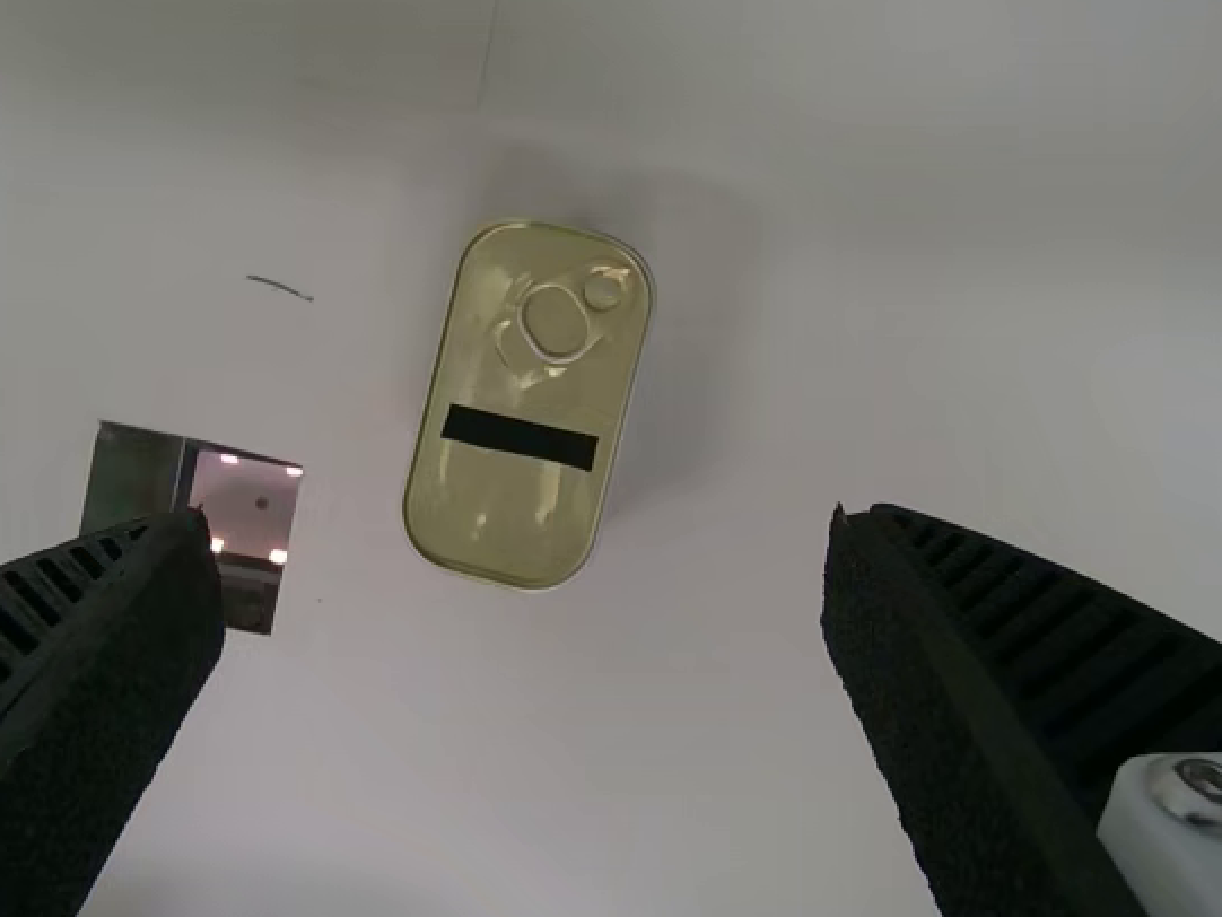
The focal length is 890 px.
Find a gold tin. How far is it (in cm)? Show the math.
Pixel: (552, 301)
Opposite edges: (484, 579), (569, 228)
Size in the image = √((569 - 484)² + (579 - 228)²) = 361 px
Real size ≈ 10.0 cm
Depth = focal length · real size / size in the image = 890 · 10.0 / 361 = 24.7 cm
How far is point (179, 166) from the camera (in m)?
0.293
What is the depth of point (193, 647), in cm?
10.8
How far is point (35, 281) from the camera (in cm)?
29.6
